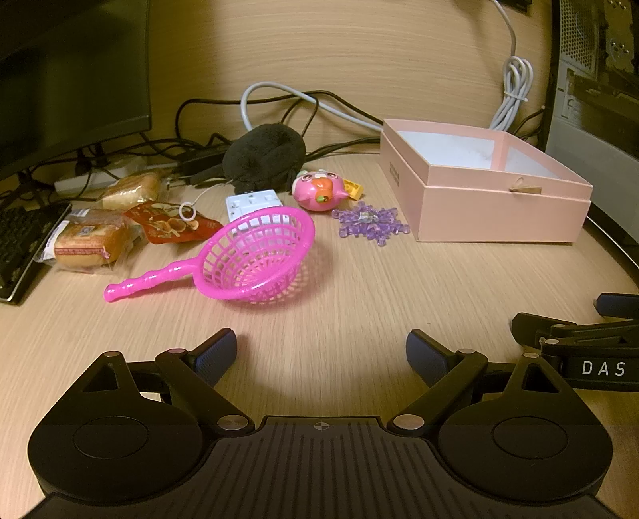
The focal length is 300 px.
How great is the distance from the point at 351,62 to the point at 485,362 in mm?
412

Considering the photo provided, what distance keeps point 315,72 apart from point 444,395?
42.1 cm

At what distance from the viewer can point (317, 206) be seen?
0.263m

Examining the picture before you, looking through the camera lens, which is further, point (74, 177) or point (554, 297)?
point (74, 177)

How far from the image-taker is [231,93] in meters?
0.369

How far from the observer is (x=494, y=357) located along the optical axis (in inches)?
5.94

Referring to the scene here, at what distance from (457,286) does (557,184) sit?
14.6 centimetres

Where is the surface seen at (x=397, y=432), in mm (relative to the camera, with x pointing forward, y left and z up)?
(59, -17, -38)

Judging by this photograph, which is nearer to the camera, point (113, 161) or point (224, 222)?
point (224, 222)

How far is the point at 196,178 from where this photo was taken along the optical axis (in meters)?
0.326

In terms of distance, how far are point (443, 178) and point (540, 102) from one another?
0.370m

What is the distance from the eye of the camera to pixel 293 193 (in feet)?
0.883

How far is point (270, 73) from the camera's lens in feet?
1.168

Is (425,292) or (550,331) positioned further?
(425,292)

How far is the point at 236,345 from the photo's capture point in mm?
148

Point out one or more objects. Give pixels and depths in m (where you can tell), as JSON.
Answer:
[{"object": "pink plastic strainer", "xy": [248, 256], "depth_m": 0.211}, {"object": "white plug adapter", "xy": [252, 204]}, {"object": "purple snowflake", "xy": [372, 224], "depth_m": 0.261}, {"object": "monitor", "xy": [72, 80]}, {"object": "open pink box", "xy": [499, 204], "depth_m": 0.218}, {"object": "pink round toy", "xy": [320, 192], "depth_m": 0.254}]

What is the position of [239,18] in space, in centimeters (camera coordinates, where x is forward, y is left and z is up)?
(29.9, 11.5, 34.2)

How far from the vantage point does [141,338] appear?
0.160 m
